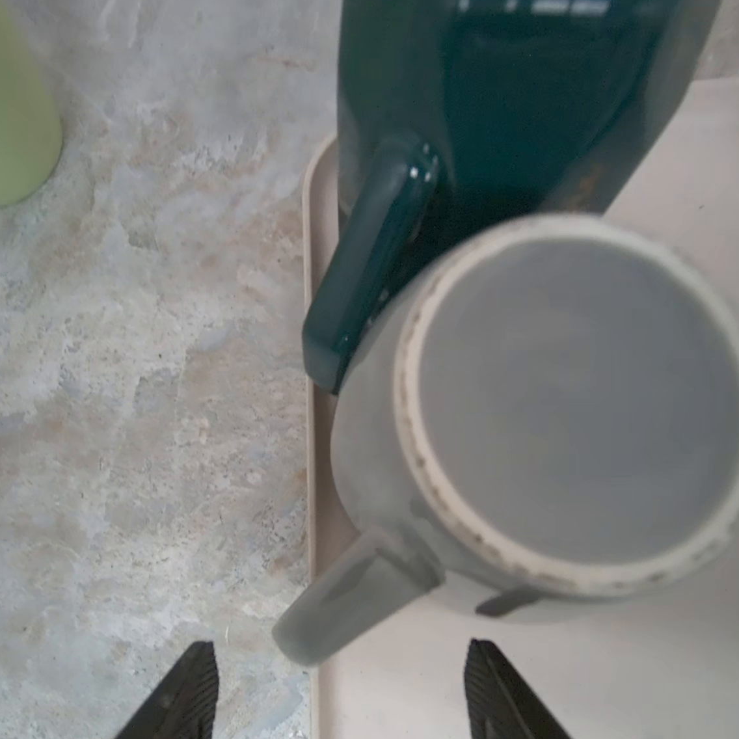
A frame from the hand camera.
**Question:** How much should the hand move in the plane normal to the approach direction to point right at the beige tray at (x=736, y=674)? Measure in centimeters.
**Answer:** Right 13.5 centimeters; down 5.5 centimeters

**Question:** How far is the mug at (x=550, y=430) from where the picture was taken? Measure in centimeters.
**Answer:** 6.5 centimeters

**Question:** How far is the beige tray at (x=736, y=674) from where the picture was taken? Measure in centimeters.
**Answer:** 15.0 centimeters

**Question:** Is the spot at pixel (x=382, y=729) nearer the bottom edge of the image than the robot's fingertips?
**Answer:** Yes

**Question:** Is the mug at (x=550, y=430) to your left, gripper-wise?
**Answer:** No

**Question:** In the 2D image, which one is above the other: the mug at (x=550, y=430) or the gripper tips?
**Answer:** The mug at (x=550, y=430)

